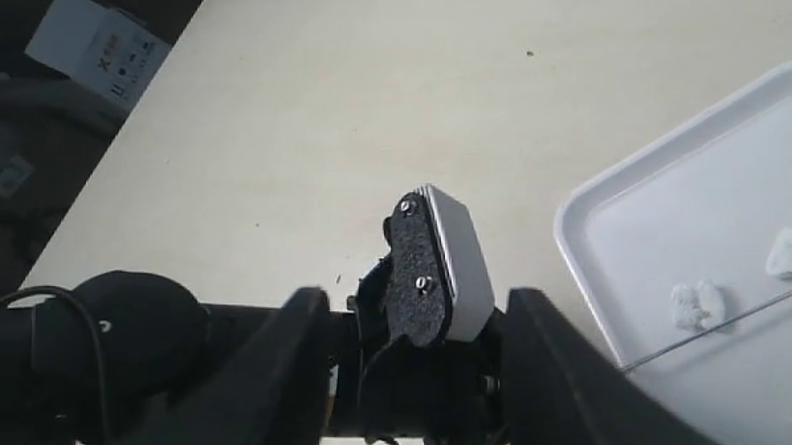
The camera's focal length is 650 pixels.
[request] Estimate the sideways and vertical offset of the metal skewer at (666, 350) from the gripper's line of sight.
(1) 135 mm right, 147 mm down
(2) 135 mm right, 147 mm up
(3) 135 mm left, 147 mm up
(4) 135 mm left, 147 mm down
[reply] (1)
